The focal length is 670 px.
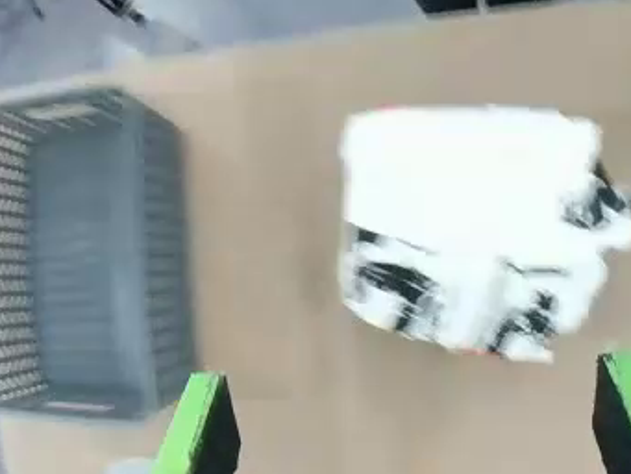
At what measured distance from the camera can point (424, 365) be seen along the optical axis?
0.633 meters

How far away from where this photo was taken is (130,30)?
1.713 meters

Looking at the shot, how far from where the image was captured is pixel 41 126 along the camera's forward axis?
68.4 cm

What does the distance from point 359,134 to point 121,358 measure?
1.257 feet

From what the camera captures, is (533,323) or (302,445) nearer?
(533,323)

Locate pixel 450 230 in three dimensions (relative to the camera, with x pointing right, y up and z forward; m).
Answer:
(0.097, 0.004, 0.477)

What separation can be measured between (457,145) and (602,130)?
21.2 cm

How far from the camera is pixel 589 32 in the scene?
602 millimetres

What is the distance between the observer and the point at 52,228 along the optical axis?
0.729 metres

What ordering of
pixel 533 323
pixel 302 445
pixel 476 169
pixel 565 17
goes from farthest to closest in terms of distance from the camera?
1. pixel 302 445
2. pixel 565 17
3. pixel 533 323
4. pixel 476 169

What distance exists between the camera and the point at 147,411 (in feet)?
1.846

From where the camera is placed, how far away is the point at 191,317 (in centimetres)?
67.9

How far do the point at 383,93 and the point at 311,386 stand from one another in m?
0.299

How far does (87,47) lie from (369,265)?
4.958ft

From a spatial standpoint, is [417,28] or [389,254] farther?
[417,28]

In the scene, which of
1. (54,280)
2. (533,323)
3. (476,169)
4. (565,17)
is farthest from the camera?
(54,280)

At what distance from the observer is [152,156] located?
61.1 cm

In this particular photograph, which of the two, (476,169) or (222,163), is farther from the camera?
(222,163)

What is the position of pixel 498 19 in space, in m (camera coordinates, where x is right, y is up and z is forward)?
(0.180, 0.216, 0.623)

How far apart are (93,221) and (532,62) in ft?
1.621

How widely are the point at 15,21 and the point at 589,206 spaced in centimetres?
185.1

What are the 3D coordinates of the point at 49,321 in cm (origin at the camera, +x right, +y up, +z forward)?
(-30.7, -10.1, 72.8)

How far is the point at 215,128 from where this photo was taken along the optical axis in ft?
2.263
